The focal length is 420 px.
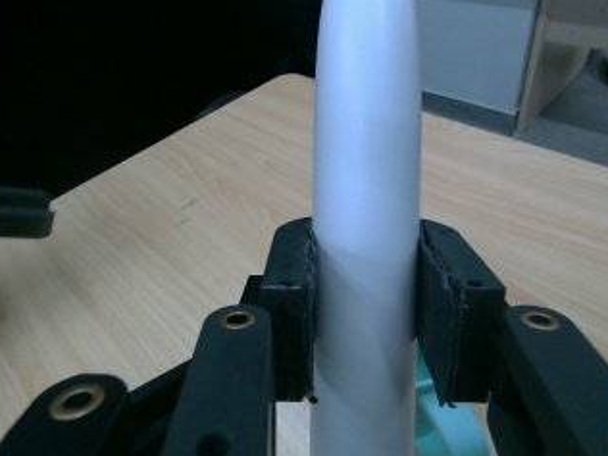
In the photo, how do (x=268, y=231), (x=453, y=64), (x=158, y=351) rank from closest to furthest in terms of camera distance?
1. (x=158, y=351)
2. (x=268, y=231)
3. (x=453, y=64)

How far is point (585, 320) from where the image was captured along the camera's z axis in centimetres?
27.9

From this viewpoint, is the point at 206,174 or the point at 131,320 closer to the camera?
the point at 131,320

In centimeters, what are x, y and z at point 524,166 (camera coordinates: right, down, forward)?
(22.1, -6.2, 40.6)

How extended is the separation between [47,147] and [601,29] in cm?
144.6

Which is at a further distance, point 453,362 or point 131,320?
point 131,320

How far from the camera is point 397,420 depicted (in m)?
0.09

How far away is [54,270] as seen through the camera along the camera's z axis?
0.41 meters

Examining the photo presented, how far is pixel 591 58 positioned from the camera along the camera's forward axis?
172.3 cm

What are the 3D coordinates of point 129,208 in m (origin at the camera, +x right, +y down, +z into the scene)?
(-0.187, -0.021, 0.462)

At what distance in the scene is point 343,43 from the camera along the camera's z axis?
3.50 inches

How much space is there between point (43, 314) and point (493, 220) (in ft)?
1.31

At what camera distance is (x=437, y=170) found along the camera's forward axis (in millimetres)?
423

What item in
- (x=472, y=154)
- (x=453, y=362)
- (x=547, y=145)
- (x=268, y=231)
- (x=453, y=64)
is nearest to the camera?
(x=453, y=362)

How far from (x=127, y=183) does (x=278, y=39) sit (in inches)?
37.79

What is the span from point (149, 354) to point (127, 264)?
109 millimetres

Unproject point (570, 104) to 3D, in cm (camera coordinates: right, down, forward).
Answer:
(100.1, -46.3, 150.5)

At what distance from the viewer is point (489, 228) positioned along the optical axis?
0.35 m

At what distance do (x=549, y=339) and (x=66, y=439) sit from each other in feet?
0.22

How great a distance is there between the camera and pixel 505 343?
6.7cm

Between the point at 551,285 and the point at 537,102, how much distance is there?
1381 millimetres

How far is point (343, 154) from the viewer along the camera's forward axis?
3.55 inches

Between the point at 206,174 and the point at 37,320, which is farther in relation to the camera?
the point at 206,174
